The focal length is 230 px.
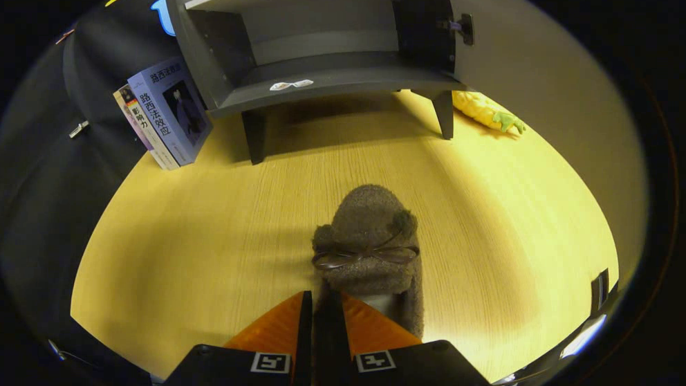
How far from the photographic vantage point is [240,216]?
0.28 metres

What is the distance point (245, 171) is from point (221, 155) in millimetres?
98

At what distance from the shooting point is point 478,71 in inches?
8.30

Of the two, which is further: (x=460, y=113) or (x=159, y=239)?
(x=460, y=113)

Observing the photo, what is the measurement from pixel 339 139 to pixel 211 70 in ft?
0.79

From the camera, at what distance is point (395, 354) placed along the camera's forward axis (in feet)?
0.20

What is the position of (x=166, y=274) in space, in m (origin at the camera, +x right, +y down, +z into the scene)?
(-0.236, 0.125, 0.217)

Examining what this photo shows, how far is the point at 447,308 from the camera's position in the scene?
0.578ft

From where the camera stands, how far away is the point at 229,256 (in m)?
0.24

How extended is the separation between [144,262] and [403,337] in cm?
36.1

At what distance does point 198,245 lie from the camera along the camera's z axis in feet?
0.82

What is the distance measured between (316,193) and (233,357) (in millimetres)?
252

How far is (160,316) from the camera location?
17.4 cm

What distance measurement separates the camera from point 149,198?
1.067 feet

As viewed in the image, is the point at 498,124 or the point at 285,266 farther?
the point at 498,124

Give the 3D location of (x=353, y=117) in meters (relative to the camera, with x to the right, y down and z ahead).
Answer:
(0.022, -0.168, 0.421)

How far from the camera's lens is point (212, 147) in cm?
41.8

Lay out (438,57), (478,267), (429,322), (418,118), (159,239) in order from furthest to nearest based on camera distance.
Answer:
(418,118) > (438,57) > (159,239) > (478,267) > (429,322)

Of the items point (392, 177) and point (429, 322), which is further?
point (392, 177)

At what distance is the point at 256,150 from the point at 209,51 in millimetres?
200

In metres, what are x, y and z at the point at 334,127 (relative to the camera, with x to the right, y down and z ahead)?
(-0.014, -0.138, 0.401)

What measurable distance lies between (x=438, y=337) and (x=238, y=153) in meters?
0.44

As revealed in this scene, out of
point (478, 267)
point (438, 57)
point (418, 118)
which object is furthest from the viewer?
point (418, 118)
